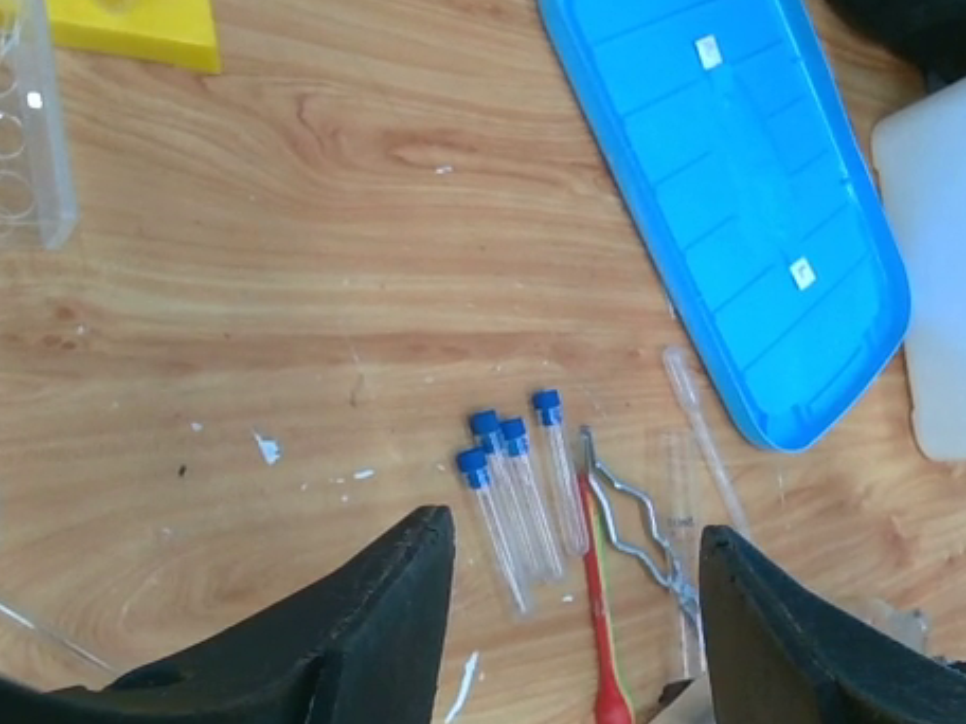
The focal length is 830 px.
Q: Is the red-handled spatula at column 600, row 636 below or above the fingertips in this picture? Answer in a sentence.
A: In the picture, the red-handled spatula at column 600, row 636 is below the fingertips.
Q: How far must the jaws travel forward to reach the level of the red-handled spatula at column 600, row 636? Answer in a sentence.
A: Ignoring sideways offset, the red-handled spatula at column 600, row 636 is ahead of the fingertips along the gripper's pointing direction by 0.111 metres.
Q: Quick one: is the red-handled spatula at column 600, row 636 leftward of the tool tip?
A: no
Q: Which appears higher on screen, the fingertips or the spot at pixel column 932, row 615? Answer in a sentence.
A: The fingertips are higher in the picture.
